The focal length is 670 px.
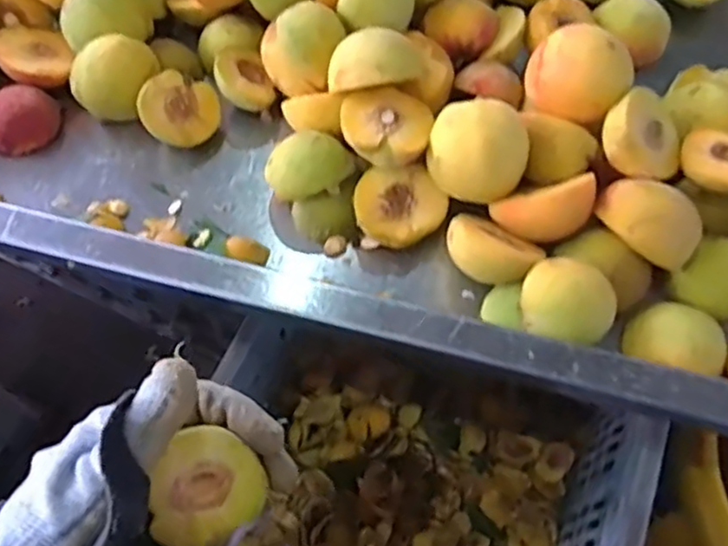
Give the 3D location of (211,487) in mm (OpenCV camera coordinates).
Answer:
(-70, 97, 303)

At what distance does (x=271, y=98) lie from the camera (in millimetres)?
528

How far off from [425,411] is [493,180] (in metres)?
0.34

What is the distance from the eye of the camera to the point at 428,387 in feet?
2.40

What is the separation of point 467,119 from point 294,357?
359 mm

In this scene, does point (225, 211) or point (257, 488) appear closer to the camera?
point (257, 488)

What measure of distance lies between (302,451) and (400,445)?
10.2 cm

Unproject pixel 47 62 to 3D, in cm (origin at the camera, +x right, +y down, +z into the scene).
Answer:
(-25.3, -16.8, 53.6)

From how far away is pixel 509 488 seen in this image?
707 mm

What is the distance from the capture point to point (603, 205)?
0.45 meters

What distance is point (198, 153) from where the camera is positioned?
0.53m

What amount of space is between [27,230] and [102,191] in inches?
3.39

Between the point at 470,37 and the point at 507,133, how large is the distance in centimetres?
13.2

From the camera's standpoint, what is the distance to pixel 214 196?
0.51 meters

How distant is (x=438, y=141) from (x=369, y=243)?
0.286 feet

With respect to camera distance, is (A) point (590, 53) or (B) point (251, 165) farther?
(B) point (251, 165)

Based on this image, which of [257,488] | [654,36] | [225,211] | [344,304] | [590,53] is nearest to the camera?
[257,488]

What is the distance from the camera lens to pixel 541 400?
73.6 centimetres

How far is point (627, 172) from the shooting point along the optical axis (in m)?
0.45

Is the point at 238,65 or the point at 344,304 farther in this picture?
the point at 238,65

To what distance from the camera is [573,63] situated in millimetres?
447

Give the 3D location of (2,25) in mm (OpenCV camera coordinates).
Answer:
(-296, -202, 548)

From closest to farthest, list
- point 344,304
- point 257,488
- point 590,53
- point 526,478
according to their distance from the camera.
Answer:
point 257,488
point 344,304
point 590,53
point 526,478
